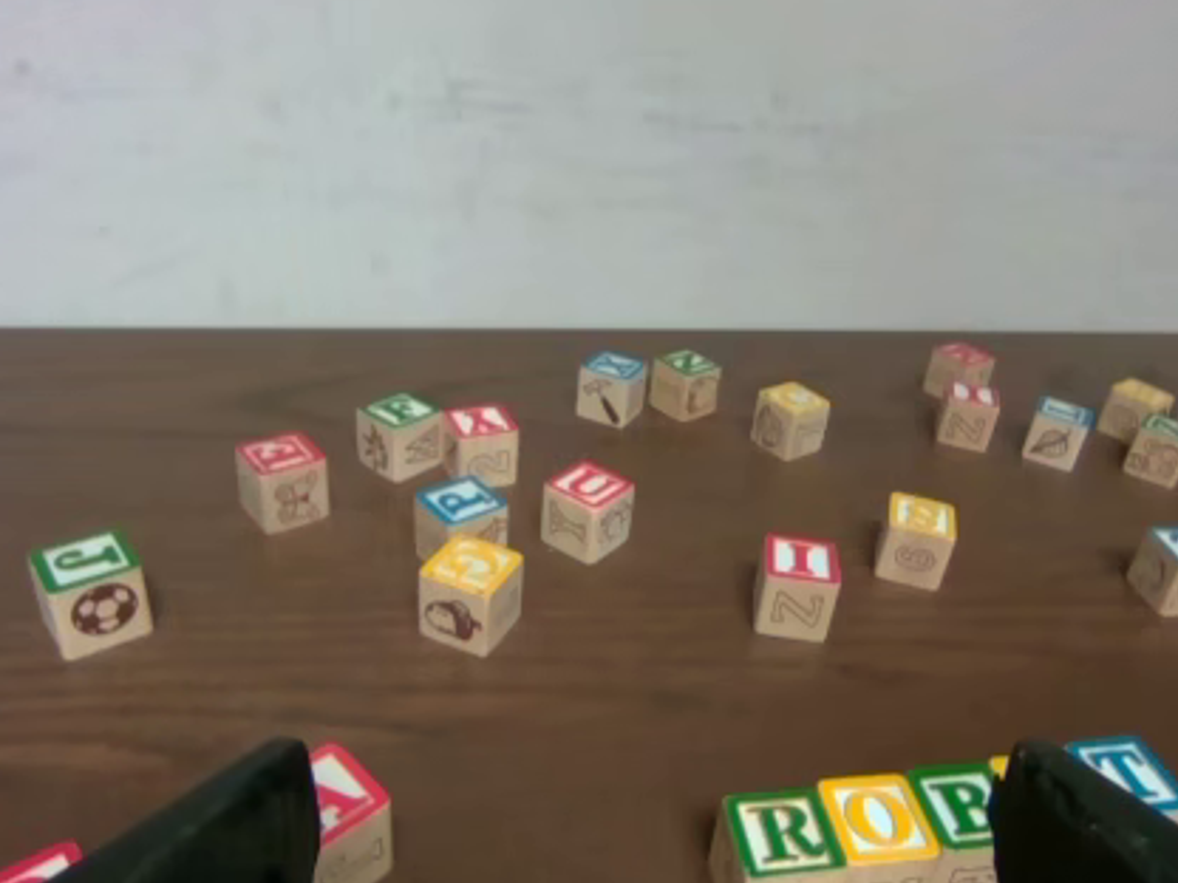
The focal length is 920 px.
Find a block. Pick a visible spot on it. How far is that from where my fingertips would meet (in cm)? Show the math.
Where the fingertips would meet: at (639, 791), depth ≈ 9.5 cm
Block: at (86, 573), depth ≈ 32.0 cm
Ahead = object depth - fingertip depth = 32.0 - 9.5 = 22.5 cm
Right of the fingertips ≈ -19.6 cm
Down from the fingertips ≈ 0.4 cm
Total distance = √(ahead² + right² + down²) = √(22.5² + (-19.6)² + 0.4²) = 29.8 cm
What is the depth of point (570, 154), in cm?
58.0
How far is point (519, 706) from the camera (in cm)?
33.1
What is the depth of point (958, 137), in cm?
64.4
